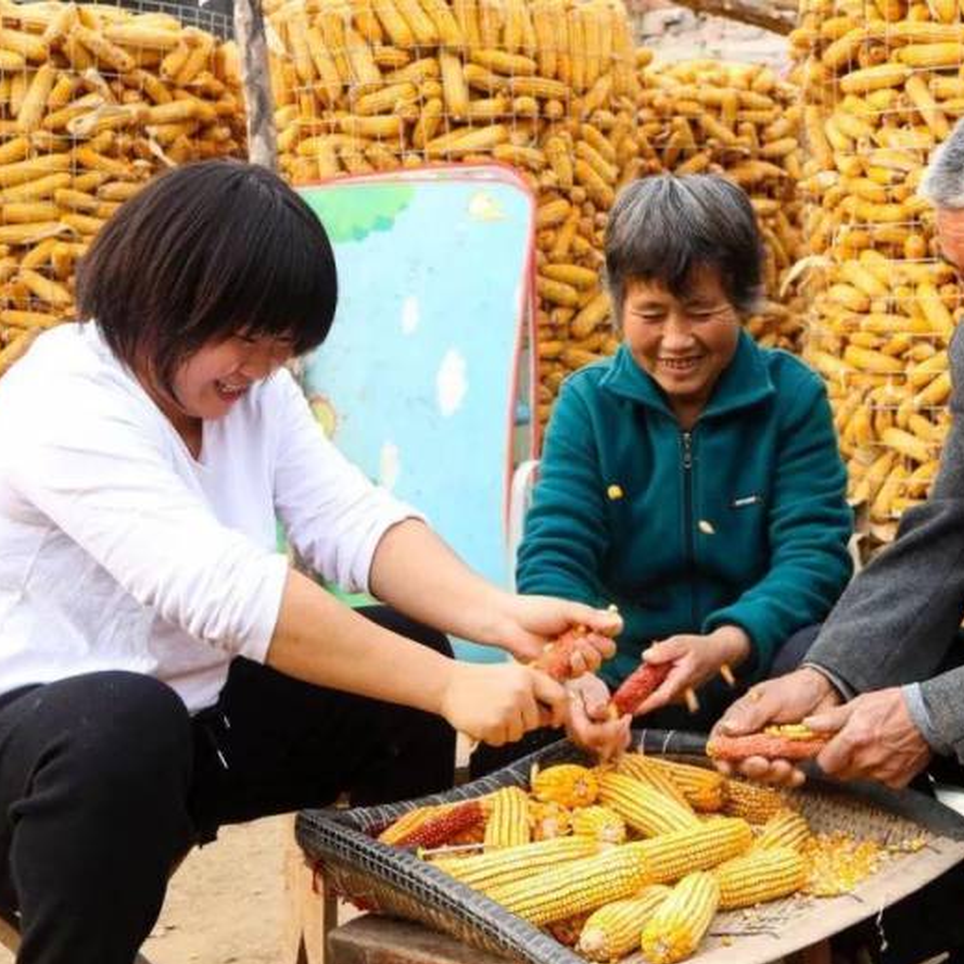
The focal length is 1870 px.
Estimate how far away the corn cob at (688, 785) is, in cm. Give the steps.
Edge pixels: (650, 759), (726, 788)
Actual span ≈ 15.4 cm
Span in the image = √((726 − 650)² + (788 − 759)²) = 81 px
Depth = focal length × actual span ÷ span in the image = 1870 × 15.4 ÷ 81 = 355.5 cm
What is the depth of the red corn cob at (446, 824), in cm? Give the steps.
Edge pixels: (403, 846), (480, 801)
Actual span ≈ 15.2 cm
Span in the image = √((480 − 403)² + (846 − 801)²) = 89 px
Depth = focal length × actual span ÷ span in the image = 1870 × 15.2 ÷ 89 = 319.4 cm
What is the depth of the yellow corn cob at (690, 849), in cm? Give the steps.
Edge pixels: (642, 866), (752, 830)
Actual span ≈ 19.7 cm
Span in the image = √((752 − 642)² + (866 − 830)²) = 116 px
Depth = focal length × actual span ÷ span in the image = 1870 × 19.7 ÷ 116 = 317.6 cm
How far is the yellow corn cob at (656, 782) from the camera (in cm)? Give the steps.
Edge pixels: (615, 766), (693, 809)
Actual span ≈ 16.7 cm
Span in the image = √((693 − 615)² + (809 − 766)²) = 89 px
Depth = focal length × actual span ÷ span in the image = 1870 × 16.7 ÷ 89 = 350.9 cm
